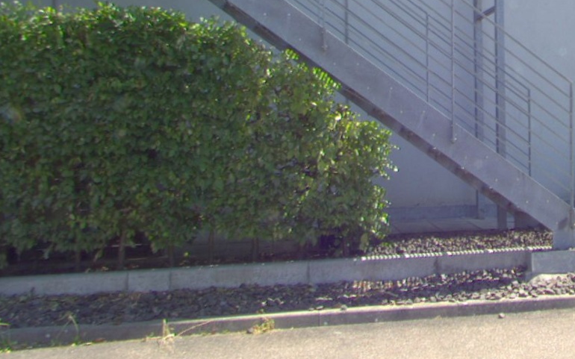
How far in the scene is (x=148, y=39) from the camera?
555cm

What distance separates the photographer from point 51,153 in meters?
5.63

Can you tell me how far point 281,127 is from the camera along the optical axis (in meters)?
5.66

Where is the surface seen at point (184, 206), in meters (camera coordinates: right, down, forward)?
(-0.72, 0.18, 5.78)

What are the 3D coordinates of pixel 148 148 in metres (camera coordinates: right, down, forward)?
(-0.96, -0.23, 5.66)

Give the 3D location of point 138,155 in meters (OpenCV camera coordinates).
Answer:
(-1.03, -0.18, 5.68)

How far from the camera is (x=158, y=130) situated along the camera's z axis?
5638mm

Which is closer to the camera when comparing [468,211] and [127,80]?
[127,80]

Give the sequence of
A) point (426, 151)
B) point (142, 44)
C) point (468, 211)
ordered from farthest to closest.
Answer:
1. point (468, 211)
2. point (426, 151)
3. point (142, 44)

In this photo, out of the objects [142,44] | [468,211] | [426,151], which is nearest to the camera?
[142,44]

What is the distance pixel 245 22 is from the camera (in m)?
6.65

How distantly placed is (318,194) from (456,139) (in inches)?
45.6

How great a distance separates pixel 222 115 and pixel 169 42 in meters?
0.64

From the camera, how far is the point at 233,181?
5693 mm

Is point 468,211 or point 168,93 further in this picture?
point 468,211

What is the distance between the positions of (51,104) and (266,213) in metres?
1.66

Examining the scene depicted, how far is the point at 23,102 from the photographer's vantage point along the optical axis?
18.5 ft

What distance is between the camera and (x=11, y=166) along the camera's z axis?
18.6 feet

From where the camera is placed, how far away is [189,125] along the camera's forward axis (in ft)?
18.7

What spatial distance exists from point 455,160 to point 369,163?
71 centimetres

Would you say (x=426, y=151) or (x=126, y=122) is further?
(x=426, y=151)

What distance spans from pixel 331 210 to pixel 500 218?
7.02ft

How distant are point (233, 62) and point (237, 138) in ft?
1.78
